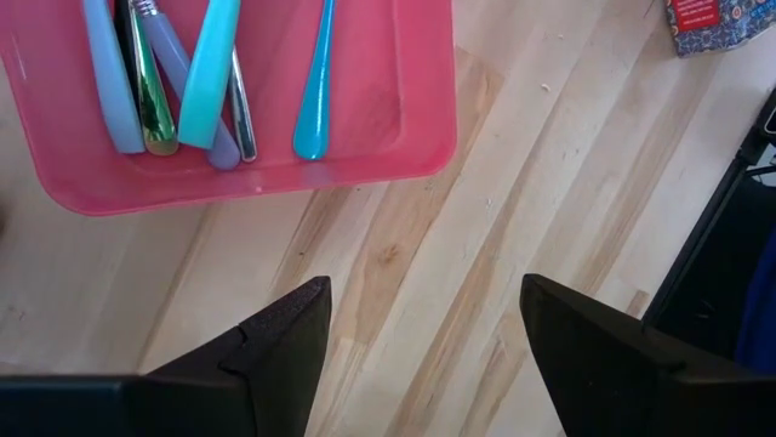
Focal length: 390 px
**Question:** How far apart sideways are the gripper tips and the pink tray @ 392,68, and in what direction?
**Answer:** Compared with the fingertips, the pink tray @ 392,68 sits off to the side by 1.0cm to the left.

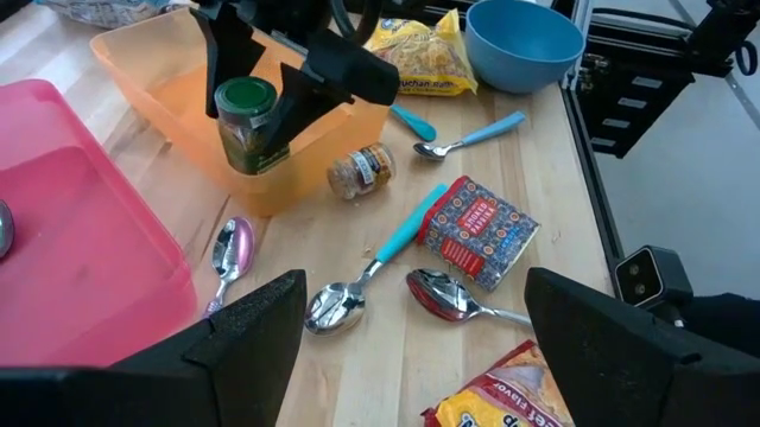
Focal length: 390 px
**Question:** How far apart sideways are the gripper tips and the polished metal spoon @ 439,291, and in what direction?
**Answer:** Compared with the fingertips, the polished metal spoon @ 439,291 sits off to the side by 3.4cm to the right.

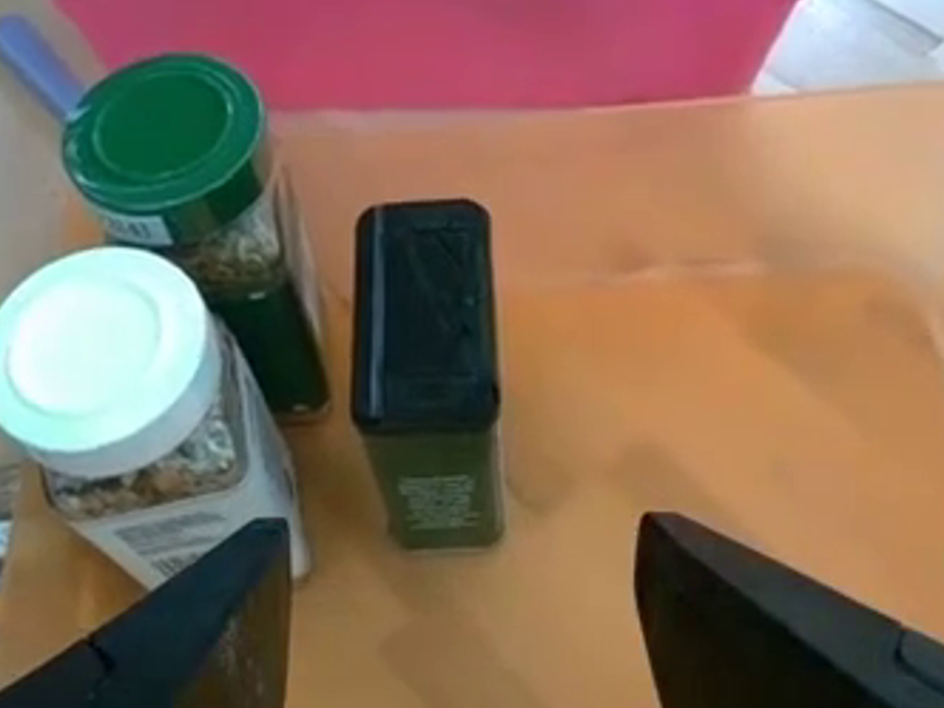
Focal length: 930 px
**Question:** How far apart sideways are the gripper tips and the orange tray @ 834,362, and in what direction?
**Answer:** Compared with the fingertips, the orange tray @ 834,362 sits off to the side by 11.9cm to the right.

